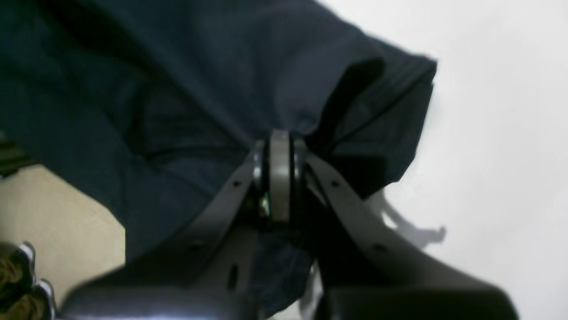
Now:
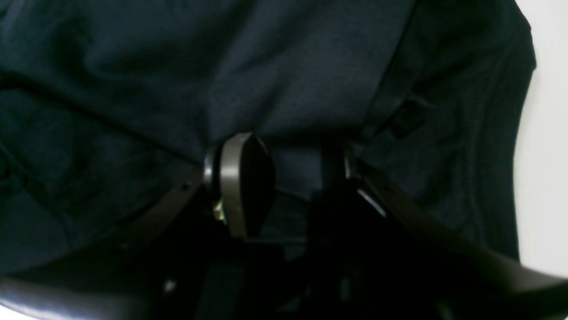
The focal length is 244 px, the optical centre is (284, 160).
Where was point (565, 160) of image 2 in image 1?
[461, 160]
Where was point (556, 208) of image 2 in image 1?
[444, 183]
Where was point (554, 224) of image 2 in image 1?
[438, 191]
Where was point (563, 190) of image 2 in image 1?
[452, 175]
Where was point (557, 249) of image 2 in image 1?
[433, 204]
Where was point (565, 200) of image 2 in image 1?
[450, 181]
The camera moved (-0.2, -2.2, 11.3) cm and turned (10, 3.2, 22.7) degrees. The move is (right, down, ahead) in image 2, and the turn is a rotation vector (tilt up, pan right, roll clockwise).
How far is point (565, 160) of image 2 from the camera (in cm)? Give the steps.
Match in image 1: (461, 160)
Lens distortion: too large to triangulate
Depth by eye ≈ 13.1 cm
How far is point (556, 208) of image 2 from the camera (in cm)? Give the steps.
Match in image 1: (444, 183)
Lens distortion: too large to triangulate
Depth by eye ≈ 13.3 cm
